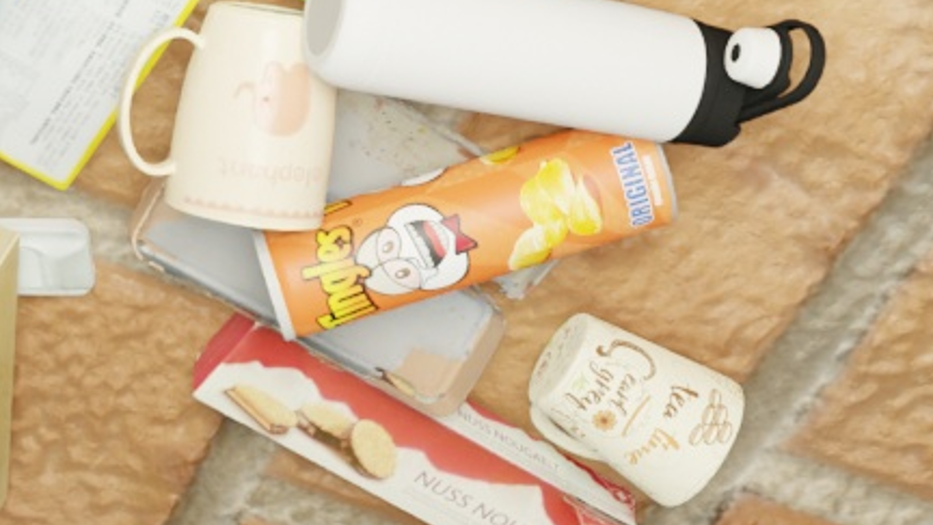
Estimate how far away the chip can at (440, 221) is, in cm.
103.0
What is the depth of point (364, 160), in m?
1.05
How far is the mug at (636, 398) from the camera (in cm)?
113.3
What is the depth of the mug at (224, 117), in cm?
98.8
